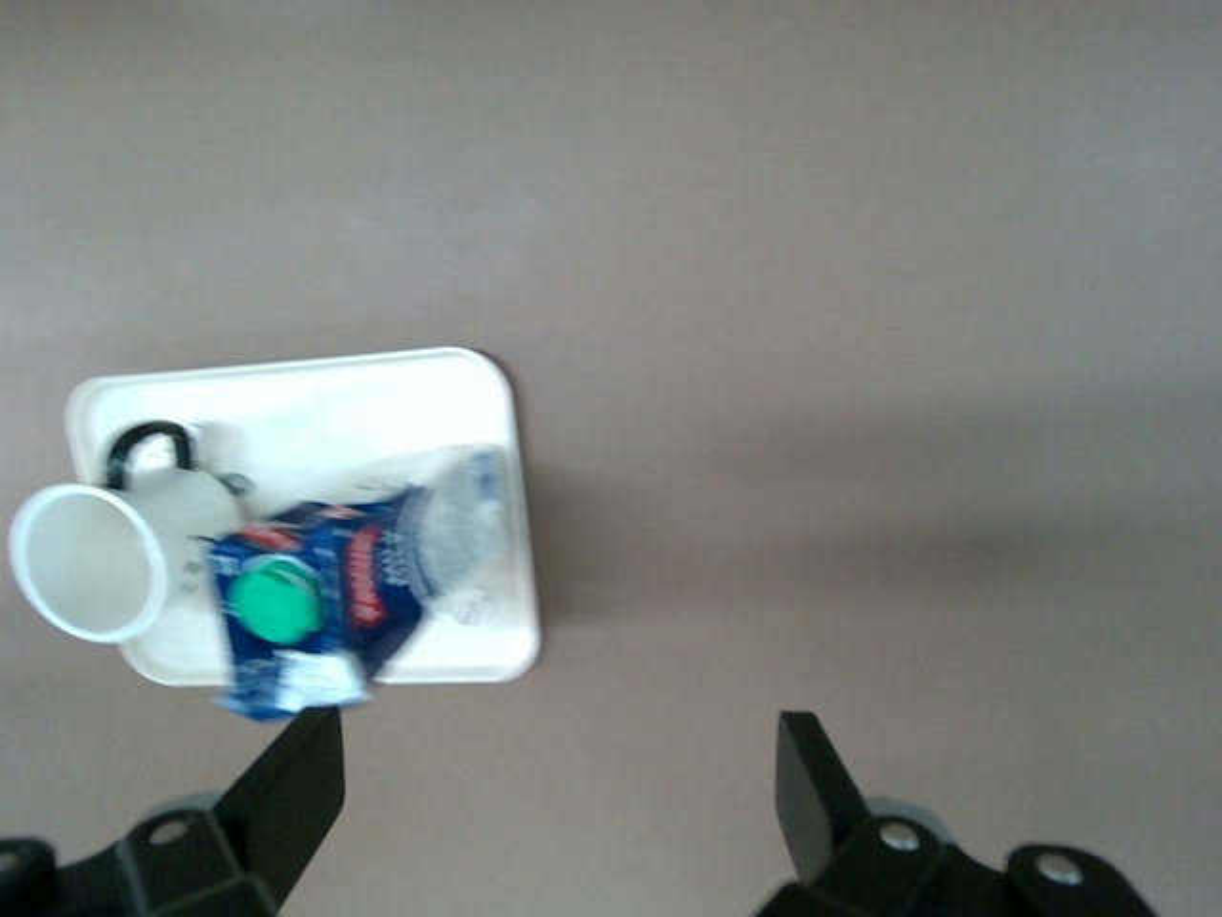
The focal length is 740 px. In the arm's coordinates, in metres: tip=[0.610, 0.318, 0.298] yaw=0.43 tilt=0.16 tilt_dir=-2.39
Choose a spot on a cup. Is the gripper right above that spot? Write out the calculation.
Cup: pixel (96, 554)
Spot straight below the gripper: (668, 476)
Error right in the image ~ -0.358 m
Error up in the image ~ -0.045 m
Image right, in the arm's axes = (cos(yaw), sin(yaw)) = (cos(0.43), sin(0.43)) = (0.909, 0.417)
Image up, in the arm's axes = (-sin(yaw), cos(yaw)) = (-0.417, 0.909)
Move = error right * image right + error up * image up = -0.358 * (0.909, 0.417) + (-0.045) * (-0.417, 0.909) = (-0.307, -0.190) m
Goal = tip + move = (0.610, 0.318) + (-0.307, -0.190) = (0.303, 0.128) m
Length of the move = sqrt((-0.307)**2 + (-0.190)**2) = 0.361 m
Lined up (within 0.02 m)? 0.361 >= 0.02, so no
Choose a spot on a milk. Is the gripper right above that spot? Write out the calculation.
Milk: pixel (277, 600)
Spot straight below the gripper: (668, 476)
Error right in the image ~ -0.136 m
Error up in the image ~ -0.013 m
Image right, in the arm's axes = (cos(yaw), sin(yaw)) = (cos(0.43), sin(0.43)) = (0.909, 0.417)
Image up, in the arm's axes = (-sin(yaw), cos(yaw)) = (-0.417, 0.909)
Move = error right * image right + error up * image up = -0.136 * (0.909, 0.417) + (-0.013) * (-0.417, 0.909) = (-0.118, -0.069) m
Goal = tip + move = (0.610, 0.318) + (-0.118, -0.069) = (0.492, 0.249) m
Length of the move = sqrt((-0.118)**2 + (-0.069)**2) = 0.137 m
Lined up (within 0.02 m)? 0.137 >= 0.02, so no
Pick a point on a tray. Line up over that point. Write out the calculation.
Tray: pixel (468, 409)
Spot straight below the gripper: (668, 476)
Error right in the image ~ -0.124 m
Error up in the image ~ 0.042 m
Image right, in the arm's axes = (cos(yaw), sin(yaw)) = (cos(0.43), sin(0.43)) = (0.909, 0.417)
Image up, in the arm's axes = (-sin(yaw), cos(yaw)) = (-0.417, 0.909)
Move = error right * image right + error up * image up = -0.124 * (0.909, 0.417) + 0.042 * (-0.417, 0.909) = (-0.130, -0.014) m
Goal = tip + move = (0.610, 0.318) + (-0.130, -0.014) = (0.480, 0.304) m
Length of the move = sqrt((-0.130)**2 + (-0.014)**2) = 0.131 m
Lined up already (within 0.02 m)? 0.131 >= 0.02, so no
